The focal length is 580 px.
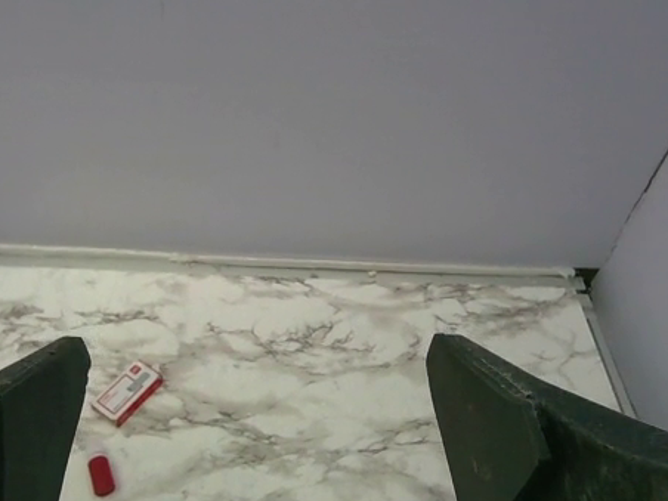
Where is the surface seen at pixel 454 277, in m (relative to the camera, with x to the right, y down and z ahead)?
(0.154, 0.035, 0.767)

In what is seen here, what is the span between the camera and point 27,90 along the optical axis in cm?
59.2

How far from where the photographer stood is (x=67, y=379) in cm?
12.8

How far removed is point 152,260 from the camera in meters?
0.748

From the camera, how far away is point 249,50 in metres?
0.572

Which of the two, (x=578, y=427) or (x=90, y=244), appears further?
(x=90, y=244)

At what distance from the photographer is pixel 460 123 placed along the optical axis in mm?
640

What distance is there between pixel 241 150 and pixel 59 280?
29.1 cm

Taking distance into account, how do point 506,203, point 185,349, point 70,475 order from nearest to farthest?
point 70,475 → point 185,349 → point 506,203

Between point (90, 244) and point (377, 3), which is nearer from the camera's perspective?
point (377, 3)

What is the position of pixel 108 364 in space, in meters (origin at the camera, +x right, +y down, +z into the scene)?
(-0.254, 0.128, 0.631)

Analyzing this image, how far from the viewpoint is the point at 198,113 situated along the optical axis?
2.031ft

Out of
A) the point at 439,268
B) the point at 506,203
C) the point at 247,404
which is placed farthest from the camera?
the point at 439,268

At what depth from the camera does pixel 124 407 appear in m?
0.581

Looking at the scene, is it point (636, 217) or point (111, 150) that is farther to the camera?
point (636, 217)

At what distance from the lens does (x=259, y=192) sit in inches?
27.60

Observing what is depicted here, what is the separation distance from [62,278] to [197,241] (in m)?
0.177

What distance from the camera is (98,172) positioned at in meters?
0.672

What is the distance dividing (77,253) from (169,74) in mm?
298

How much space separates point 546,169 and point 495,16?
20.1 centimetres

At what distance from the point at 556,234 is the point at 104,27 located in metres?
0.578

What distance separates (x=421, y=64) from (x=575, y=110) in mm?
174

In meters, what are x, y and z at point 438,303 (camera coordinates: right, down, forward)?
(0.128, 0.067, 0.734)
